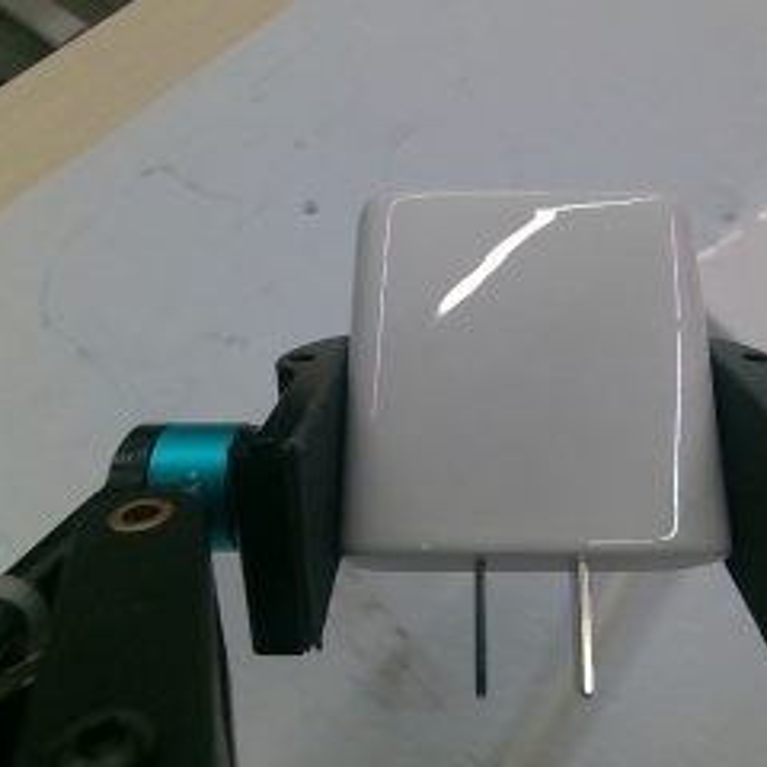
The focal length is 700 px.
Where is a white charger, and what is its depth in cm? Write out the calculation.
Pixel: (532, 442)
Endpoints: (349, 442), (714, 442)
Size in the image = 714 - 349 = 365 px
True size ≈ 4.9 cm
Distance = focal length · true size / size in the image = 700 · 4.9 / 365 = 9.4 cm
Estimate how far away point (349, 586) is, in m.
0.19
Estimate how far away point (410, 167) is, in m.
0.26
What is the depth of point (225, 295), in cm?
24.0
